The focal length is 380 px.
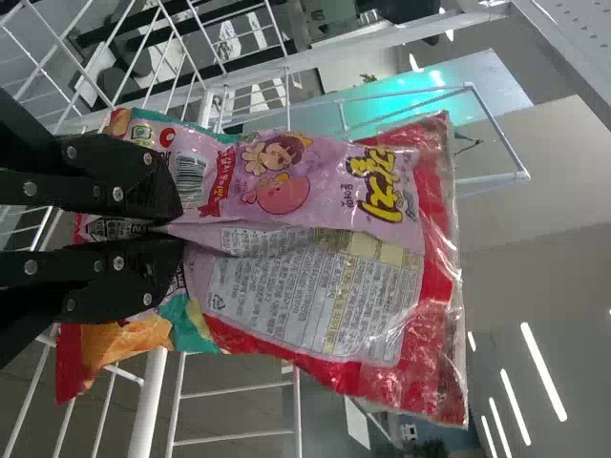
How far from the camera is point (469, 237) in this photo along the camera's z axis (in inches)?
53.25

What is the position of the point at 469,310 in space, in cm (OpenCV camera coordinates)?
(71.7, 37.9, 168.7)

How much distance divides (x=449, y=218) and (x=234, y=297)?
11.7 centimetres

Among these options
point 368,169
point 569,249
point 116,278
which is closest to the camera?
point 116,278

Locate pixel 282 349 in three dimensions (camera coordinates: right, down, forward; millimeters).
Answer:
(-12, 54, 164)

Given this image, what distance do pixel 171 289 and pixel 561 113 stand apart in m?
1.880

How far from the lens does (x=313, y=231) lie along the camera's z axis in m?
0.170

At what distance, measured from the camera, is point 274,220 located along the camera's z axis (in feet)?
0.555

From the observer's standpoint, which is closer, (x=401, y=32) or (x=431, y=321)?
(x=431, y=321)

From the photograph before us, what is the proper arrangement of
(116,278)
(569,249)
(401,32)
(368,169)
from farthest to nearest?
(569,249) > (401,32) > (368,169) > (116,278)

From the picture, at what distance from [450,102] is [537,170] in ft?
1.937

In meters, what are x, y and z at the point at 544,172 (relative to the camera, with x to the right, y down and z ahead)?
(0.898, -0.209, 1.427)

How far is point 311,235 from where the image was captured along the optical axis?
0.558 feet

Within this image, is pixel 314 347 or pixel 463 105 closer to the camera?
pixel 314 347

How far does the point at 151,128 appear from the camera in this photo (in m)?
0.202

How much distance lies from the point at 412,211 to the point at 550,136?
1.662 m

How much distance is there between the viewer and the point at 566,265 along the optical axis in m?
1.432

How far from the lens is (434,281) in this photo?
0.184 m

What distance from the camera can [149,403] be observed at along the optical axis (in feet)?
0.753

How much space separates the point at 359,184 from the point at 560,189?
1.485 meters

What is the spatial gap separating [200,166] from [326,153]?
2.64 inches

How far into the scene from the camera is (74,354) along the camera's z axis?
16.4 centimetres

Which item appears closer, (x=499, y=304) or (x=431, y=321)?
(x=431, y=321)
